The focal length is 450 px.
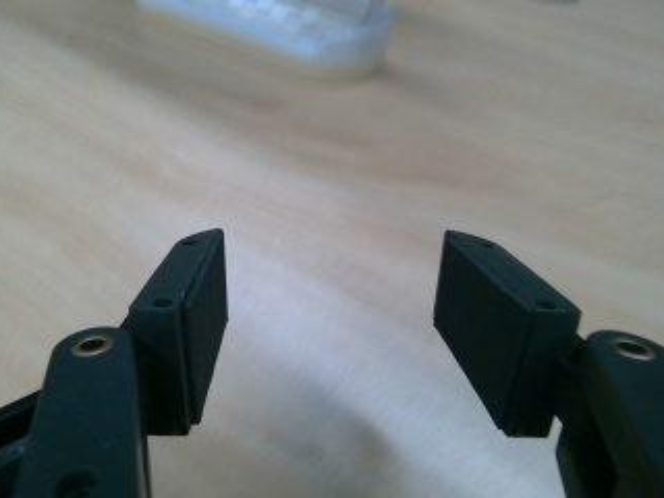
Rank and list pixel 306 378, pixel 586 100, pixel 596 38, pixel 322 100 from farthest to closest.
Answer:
1. pixel 596 38
2. pixel 586 100
3. pixel 322 100
4. pixel 306 378

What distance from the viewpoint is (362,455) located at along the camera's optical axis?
125 mm

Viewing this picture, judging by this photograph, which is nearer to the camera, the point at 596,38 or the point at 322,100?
the point at 322,100

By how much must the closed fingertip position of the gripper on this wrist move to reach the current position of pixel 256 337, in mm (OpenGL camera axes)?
(-24, -22, -30)

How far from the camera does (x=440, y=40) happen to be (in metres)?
0.28

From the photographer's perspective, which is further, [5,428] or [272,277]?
[272,277]

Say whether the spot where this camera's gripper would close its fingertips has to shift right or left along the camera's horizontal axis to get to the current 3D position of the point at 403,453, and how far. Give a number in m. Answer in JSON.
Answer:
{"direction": "right", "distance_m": 0.020}

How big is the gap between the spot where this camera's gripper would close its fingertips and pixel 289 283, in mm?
47

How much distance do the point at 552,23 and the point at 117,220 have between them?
302mm

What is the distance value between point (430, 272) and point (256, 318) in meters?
0.07

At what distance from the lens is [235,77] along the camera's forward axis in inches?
9.20

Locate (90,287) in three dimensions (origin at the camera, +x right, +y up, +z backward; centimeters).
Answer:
(-8.2, -1.3, -14.7)

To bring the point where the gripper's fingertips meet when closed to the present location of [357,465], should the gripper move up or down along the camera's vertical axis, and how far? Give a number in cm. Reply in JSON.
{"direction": "down", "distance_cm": 5.2}

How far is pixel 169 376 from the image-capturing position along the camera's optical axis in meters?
0.07

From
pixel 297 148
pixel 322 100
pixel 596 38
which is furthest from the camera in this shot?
pixel 596 38

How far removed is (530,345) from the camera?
75 millimetres

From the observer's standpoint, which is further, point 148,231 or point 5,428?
point 148,231

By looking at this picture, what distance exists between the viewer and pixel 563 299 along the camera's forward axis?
0.08 meters

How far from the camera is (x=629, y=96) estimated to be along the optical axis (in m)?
0.26

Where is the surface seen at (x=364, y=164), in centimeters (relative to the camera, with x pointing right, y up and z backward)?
(1.4, 3.7, -19.9)

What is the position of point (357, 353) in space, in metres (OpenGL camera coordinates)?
(0.008, -0.033, -0.143)

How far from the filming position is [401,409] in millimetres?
134

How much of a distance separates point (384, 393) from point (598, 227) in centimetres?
11.7

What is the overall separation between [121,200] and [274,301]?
77 mm

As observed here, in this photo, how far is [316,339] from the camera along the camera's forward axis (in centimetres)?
14.5

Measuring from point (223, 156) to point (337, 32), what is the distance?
88mm

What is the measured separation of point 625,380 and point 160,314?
2.59 inches
